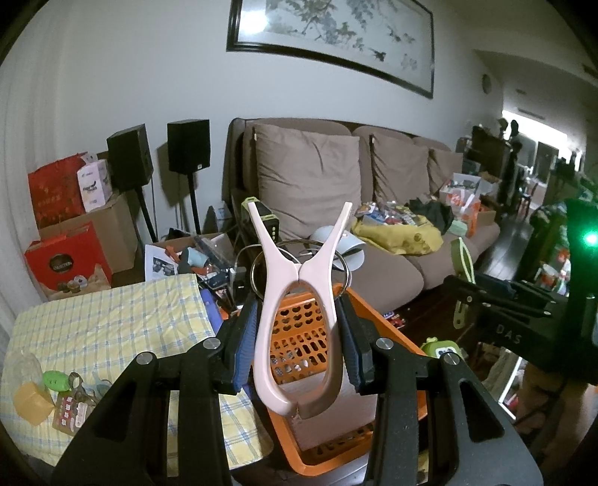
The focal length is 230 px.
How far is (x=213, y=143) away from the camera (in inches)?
40.40

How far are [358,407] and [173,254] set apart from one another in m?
0.772

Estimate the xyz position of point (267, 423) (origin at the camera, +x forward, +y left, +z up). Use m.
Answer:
(0.251, 0.042, -0.262)

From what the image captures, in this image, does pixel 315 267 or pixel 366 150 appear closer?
pixel 315 267

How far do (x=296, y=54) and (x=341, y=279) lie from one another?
1.163 m

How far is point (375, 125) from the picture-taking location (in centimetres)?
137.4

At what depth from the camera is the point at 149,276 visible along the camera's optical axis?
0.631 m

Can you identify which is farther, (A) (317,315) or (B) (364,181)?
(B) (364,181)

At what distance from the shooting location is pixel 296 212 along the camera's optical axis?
0.940m

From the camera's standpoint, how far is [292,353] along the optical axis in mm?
407

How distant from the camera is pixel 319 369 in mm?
367

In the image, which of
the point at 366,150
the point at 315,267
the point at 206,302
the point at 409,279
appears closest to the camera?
the point at 315,267

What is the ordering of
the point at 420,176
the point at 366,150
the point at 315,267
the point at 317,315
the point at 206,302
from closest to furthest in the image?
1. the point at 315,267
2. the point at 206,302
3. the point at 317,315
4. the point at 366,150
5. the point at 420,176

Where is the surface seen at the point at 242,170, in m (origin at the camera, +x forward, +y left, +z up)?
(1.074, 0.265, 0.342)

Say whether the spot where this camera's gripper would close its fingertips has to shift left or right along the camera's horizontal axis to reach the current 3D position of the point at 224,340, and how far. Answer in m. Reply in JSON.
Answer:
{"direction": "left", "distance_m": 0.027}

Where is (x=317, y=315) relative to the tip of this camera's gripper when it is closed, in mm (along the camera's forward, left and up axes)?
(353, -46, -129)

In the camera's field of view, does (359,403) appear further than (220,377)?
Yes

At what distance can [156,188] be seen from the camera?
0.988m

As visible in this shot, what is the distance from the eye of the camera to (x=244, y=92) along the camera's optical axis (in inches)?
37.85

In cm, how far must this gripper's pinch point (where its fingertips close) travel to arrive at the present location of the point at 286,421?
20.8

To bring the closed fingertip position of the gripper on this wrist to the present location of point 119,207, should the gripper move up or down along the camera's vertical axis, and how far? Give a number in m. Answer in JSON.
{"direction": "up", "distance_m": 0.155}

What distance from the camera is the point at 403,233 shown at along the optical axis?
920mm

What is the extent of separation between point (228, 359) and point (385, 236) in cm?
97.1

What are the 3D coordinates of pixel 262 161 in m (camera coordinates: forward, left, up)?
(0.923, 0.146, 0.330)

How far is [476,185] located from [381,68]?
42.09 inches

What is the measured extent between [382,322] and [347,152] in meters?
0.936

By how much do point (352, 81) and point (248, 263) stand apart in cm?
126.1
